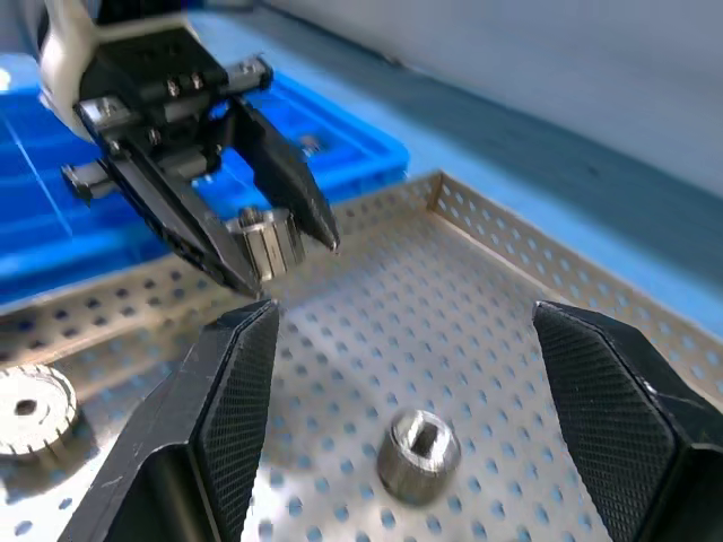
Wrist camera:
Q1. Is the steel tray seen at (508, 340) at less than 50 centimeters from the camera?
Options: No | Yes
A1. Yes

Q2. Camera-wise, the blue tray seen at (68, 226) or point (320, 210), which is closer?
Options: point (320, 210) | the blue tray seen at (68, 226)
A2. point (320, 210)

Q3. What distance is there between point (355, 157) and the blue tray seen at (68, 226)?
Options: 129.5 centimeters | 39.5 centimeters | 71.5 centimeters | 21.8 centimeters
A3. 21.8 centimeters

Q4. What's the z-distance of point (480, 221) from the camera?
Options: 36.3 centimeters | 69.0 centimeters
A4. 36.3 centimeters

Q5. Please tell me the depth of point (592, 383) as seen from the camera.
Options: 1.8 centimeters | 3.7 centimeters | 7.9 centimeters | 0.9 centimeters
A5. 7.9 centimeters

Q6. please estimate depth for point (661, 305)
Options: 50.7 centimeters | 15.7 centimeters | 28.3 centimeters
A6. 28.3 centimeters

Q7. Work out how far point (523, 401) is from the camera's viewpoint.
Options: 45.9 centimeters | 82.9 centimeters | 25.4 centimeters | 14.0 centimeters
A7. 25.4 centimeters

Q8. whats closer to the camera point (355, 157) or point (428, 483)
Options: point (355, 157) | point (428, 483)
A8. point (428, 483)

